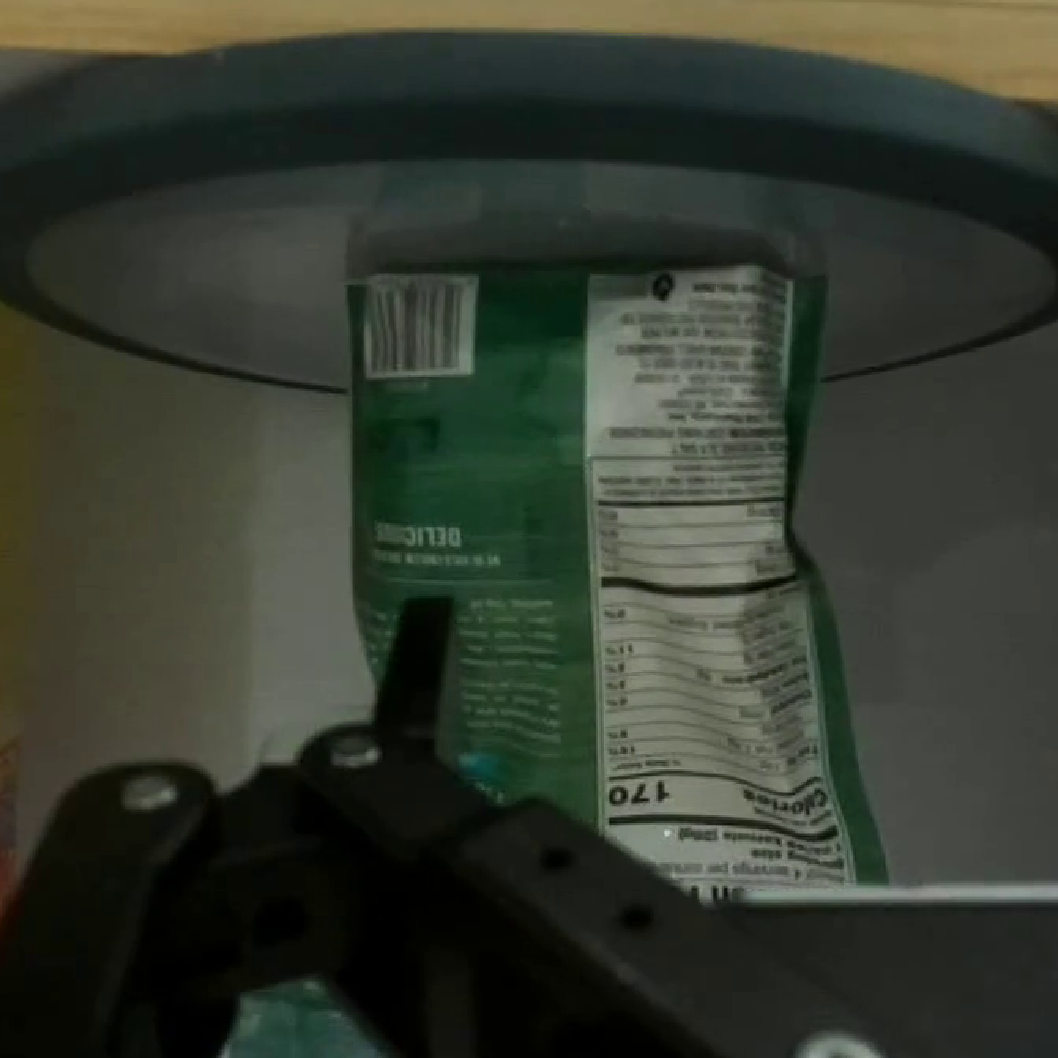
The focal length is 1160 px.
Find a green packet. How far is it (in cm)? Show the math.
Position in the image: (579, 401)
Endpoints: (357, 607), (809, 560)
Span in the image = sqrt((809 - 357)^2 + (607 - 560)^2) = 454 px
True span ≈ 10.1 cm
Depth = focal length * true span / span in the image = 1160 * 10.1 / 454 = 25.8 cm
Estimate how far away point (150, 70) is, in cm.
19.3
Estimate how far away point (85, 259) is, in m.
0.262
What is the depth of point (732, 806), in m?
0.245
